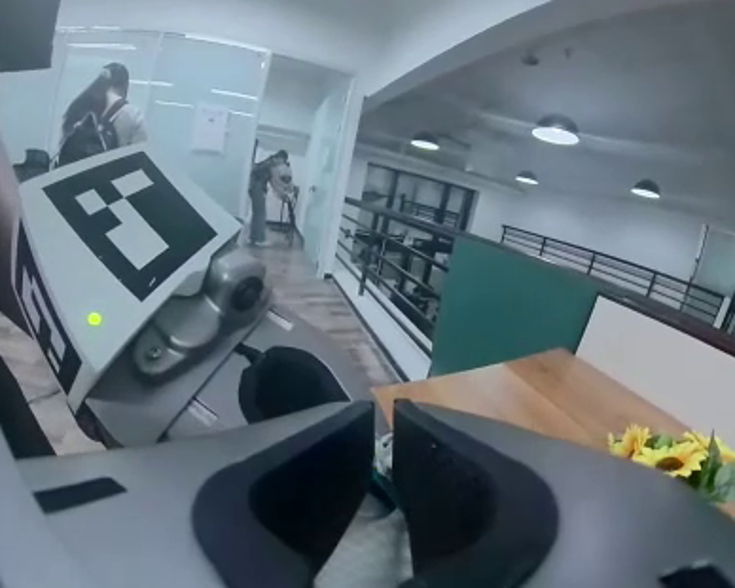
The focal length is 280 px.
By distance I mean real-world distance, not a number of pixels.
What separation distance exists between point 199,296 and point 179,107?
3.260 metres

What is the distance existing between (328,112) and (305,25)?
1099 millimetres

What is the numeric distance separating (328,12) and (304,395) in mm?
3438

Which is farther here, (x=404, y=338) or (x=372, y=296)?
(x=372, y=296)

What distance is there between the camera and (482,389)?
58.4 cm

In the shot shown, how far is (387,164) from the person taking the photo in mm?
4489

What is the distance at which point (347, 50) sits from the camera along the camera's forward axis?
229.4 centimetres

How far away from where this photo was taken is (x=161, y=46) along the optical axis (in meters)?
1.858

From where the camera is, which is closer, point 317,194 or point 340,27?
point 340,27

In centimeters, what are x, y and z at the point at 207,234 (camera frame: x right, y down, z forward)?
(-7.2, -2.5, 11.7)

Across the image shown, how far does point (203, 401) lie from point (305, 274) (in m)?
3.285

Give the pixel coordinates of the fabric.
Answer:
(362, 577)

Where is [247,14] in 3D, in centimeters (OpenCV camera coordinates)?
(-123.5, -266.7, 193.0)

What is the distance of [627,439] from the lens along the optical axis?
31.1 cm

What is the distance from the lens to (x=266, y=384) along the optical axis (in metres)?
0.141

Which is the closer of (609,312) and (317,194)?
(609,312)

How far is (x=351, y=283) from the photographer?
9.941 feet

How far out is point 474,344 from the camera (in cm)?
118.6
